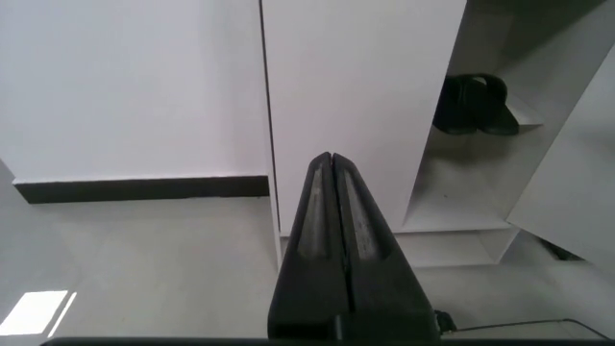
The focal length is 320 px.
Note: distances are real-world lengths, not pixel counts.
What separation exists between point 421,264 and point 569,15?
411mm

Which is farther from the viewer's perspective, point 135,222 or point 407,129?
point 135,222

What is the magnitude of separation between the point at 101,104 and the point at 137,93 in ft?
0.23

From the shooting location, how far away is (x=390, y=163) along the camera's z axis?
1.318 ft

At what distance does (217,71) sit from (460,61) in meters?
0.42

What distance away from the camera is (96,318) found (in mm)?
478

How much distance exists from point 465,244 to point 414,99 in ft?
1.15

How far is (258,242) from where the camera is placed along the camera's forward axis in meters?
0.57

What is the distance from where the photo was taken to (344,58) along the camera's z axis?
306 millimetres

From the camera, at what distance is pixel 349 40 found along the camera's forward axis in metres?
0.29

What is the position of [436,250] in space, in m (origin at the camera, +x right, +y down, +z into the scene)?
(0.231, 0.131, 0.560)

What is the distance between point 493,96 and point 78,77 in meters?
0.63

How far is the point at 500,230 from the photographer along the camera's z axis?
1.706 feet

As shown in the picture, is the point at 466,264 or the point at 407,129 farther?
the point at 466,264

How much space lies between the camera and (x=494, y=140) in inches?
21.05

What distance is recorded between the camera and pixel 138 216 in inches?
23.84

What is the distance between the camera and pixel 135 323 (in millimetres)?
473

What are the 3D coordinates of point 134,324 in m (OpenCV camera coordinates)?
(-0.264, 0.224, 0.473)

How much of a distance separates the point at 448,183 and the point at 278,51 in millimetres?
402

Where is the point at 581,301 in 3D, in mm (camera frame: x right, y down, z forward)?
(455, 206, 516)

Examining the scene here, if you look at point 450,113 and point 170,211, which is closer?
point 450,113
